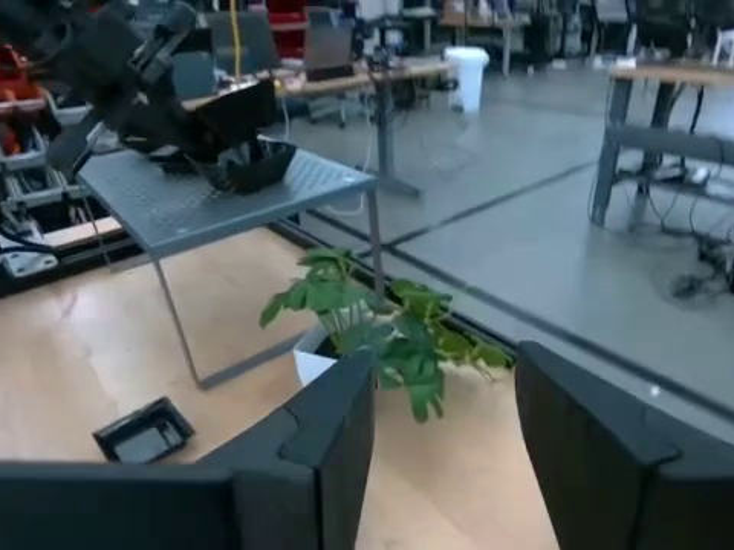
Q1. Given the spot at pixel 416,427 and the spot at pixel 722,323, return the one farther from the camera.
A1. Looks like the spot at pixel 722,323.

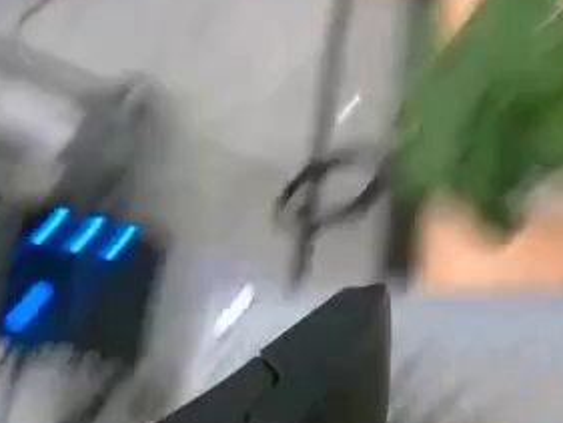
Q2. Given the spot at pixel 127,19 and the spot at pixel 335,391, return the one farther from the camera.
A2. Looks like the spot at pixel 127,19.

